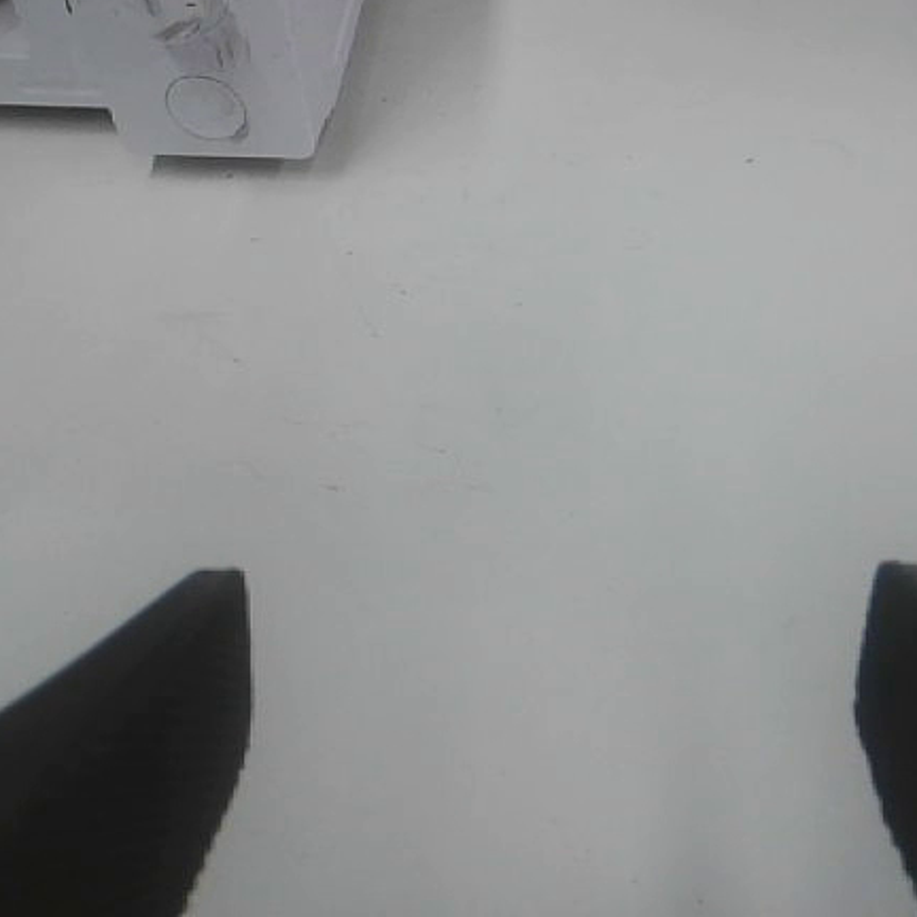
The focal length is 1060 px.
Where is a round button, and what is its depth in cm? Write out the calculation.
Position in the image: (206, 107)
Edge pixels: (166, 108), (245, 108)
Apparent size = 245 - 166 = 79 px
True size ~ 3.7 cm
Distance = focal length * true size / apparent size = 1060 * 3.7 / 79 = 49.6 cm
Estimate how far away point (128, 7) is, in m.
0.443
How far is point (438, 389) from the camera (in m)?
0.449
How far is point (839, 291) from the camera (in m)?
0.490
